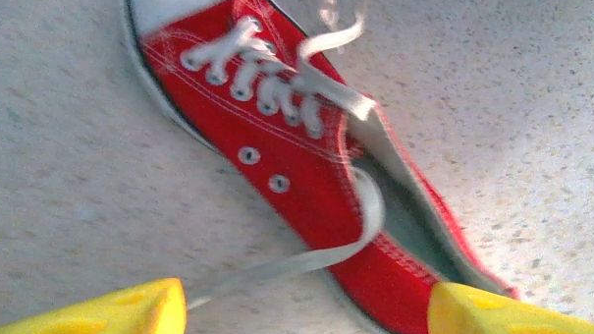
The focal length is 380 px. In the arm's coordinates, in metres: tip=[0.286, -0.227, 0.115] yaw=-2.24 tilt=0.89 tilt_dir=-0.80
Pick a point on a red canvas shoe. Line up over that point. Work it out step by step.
Red canvas shoe: at (225, 64)
Going straight down, the gripper lands at: (274, 315)
Error right in the picture ≈ -0.032 m
Error up in the picture ≈ 0.113 m
Picture right, in the arm's axes = (cos(yaw), sin(yaw)) = (cos(-2.24), sin(-2.24)) = (-0.620, -0.784)
Picture up, in the arm's axes = (-sin(yaw), cos(yaw)) = (0.784, -0.620)
Move = error right × picture right + error up × picture up = -0.032 × (-0.620, -0.784) + 0.113 × (0.784, -0.620) = (0.108, -0.045) m
Target = tip + move = (0.286, -0.227) + (0.108, -0.045) = (0.394, -0.272) m
Length of the move = √(0.108² + (-0.045)²) = 0.117 m
Already lined up (within 0.02 m)? 0.117 ≥ 0.02, so no
